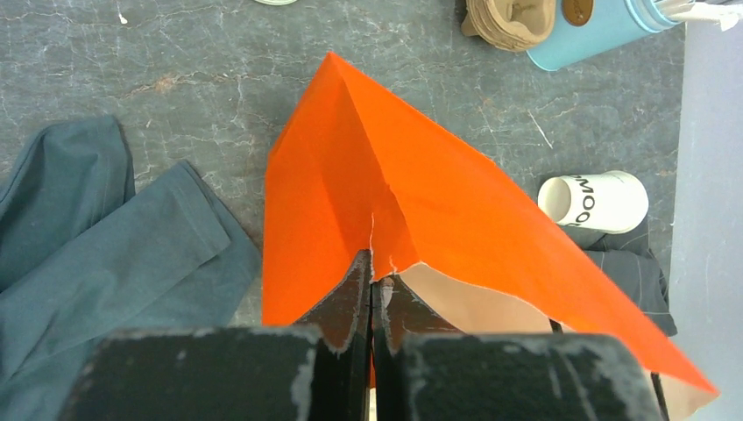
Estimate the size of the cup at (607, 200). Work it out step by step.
Actual size ≈ 13.9 cm
Opposite edges: (540, 189), (648, 207)
Size in pixels = √((648 - 540)² + (207 - 189)²) = 109 px
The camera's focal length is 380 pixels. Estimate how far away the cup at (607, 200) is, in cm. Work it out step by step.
Depth = focal length × actual size / size in pixels = 380 × 13.9 / 109 = 48.5 cm
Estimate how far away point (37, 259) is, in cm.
28.0
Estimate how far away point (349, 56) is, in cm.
39.9
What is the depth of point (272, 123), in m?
0.364
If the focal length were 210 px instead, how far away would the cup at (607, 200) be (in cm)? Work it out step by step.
Depth = focal length × actual size / size in pixels = 210 × 13.9 / 109 = 26.8 cm
